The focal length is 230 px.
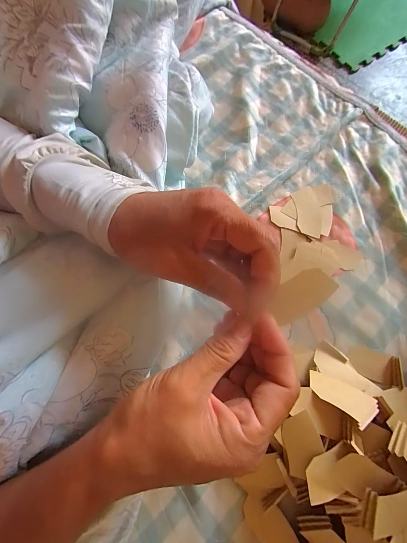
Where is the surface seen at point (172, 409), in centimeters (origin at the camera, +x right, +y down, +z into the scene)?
(-1.6, 7.0, 11.8)

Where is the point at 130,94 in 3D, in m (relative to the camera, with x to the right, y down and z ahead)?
(-0.069, -0.166, 0.216)

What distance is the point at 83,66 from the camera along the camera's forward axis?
197 mm

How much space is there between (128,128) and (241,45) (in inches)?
8.78

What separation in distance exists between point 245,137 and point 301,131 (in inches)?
2.86

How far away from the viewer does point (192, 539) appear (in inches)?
6.99

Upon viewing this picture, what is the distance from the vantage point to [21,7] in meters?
0.20

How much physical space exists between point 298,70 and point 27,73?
30.4 centimetres

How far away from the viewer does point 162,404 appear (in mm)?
119

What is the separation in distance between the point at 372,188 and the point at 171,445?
0.30 m

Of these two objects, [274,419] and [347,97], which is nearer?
[274,419]

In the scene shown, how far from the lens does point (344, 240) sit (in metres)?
0.24

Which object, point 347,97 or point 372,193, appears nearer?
point 372,193

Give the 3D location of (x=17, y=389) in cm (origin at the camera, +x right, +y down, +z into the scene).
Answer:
(-12.4, 7.9, 15.4)

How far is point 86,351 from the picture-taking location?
17.7 centimetres

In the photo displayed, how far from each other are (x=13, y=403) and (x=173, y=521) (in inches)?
6.05

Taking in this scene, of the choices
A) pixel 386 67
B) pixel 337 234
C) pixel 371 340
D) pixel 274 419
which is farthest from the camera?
pixel 386 67

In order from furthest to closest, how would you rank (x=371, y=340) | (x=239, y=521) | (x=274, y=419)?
1. (x=371, y=340)
2. (x=239, y=521)
3. (x=274, y=419)

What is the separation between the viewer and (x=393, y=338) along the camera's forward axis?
0.709ft

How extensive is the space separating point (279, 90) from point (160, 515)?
459mm

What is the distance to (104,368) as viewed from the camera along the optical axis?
17.8 centimetres

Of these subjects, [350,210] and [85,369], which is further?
[350,210]

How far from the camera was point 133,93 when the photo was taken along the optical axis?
0.21m
